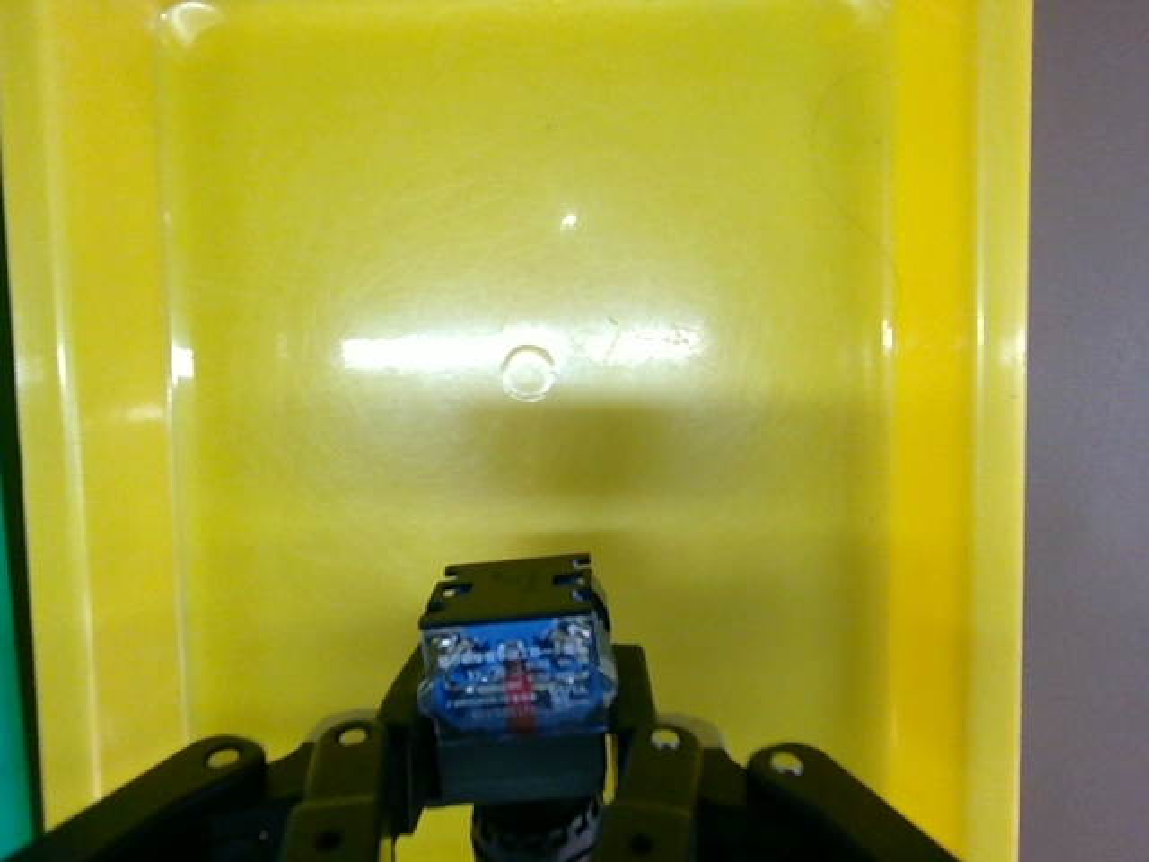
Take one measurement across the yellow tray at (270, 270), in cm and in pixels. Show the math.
True size ≈ 26.5 cm
Edge pixels: (20, 431), (1024, 431)
Size in pixels = 1024 - 20 = 1004 px
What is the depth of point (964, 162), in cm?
18.3
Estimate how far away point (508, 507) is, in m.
0.21
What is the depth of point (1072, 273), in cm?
20.9
